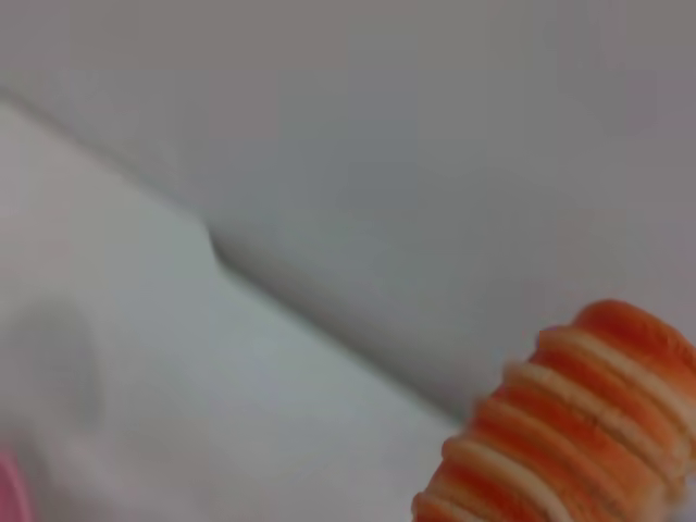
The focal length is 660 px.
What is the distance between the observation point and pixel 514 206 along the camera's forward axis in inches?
12.69

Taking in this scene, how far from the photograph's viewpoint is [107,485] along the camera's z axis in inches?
12.98

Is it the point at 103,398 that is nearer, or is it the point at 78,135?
the point at 103,398

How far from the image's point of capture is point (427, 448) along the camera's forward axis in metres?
0.353

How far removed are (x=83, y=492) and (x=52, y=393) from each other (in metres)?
0.065

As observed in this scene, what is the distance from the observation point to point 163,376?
0.376 meters

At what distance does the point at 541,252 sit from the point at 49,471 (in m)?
0.269

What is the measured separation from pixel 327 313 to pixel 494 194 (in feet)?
0.471

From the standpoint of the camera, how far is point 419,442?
1.167ft

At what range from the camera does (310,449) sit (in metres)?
0.349

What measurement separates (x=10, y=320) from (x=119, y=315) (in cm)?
6.3

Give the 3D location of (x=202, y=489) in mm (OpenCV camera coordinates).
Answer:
(-76, 113, 331)

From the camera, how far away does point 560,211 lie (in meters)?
0.309

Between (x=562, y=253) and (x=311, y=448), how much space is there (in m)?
0.164

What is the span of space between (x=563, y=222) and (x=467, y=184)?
0.167ft

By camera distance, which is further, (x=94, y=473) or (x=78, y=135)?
(x=78, y=135)

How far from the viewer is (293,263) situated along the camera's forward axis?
0.448 meters

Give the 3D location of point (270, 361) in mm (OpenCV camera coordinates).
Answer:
(-50, 58, 387)

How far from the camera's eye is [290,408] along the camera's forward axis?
36.6cm

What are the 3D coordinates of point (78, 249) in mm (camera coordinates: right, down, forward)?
(-185, -9, 444)
